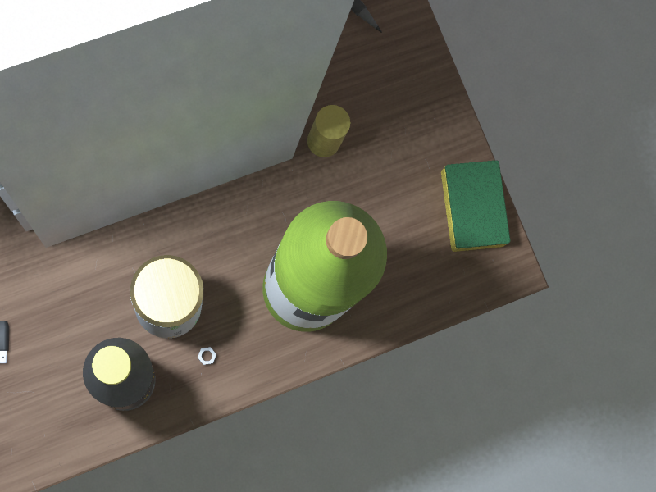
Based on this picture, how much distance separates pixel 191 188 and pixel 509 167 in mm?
902

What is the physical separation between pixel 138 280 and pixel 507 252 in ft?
1.312

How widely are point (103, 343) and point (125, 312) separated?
15.5 cm

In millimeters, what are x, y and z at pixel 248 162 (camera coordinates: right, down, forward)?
(-78, -82, 1161)

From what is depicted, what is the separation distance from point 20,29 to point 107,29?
1.88 inches

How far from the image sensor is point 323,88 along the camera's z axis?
1241 mm

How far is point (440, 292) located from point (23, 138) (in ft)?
1.784

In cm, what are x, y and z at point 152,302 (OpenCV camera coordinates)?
(-15.7, 5.1, 106.1)

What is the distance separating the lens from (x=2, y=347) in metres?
1.148

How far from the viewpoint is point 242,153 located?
1.110m

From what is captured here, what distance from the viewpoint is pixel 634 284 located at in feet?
6.402

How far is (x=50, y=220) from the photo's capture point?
1071mm

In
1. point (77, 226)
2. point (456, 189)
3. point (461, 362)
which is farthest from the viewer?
point (461, 362)

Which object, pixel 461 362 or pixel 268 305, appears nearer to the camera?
pixel 268 305

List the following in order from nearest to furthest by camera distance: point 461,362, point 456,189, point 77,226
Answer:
point 77,226
point 456,189
point 461,362

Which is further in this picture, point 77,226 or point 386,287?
point 386,287

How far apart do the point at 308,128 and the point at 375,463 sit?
780 millimetres

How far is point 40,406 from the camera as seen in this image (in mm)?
1153

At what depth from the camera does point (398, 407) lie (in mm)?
1870

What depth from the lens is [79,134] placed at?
0.840m

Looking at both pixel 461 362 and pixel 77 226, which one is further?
pixel 461 362

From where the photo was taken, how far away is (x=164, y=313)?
3.481 ft

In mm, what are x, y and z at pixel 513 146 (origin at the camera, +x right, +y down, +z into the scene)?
(309, -166, 1965)
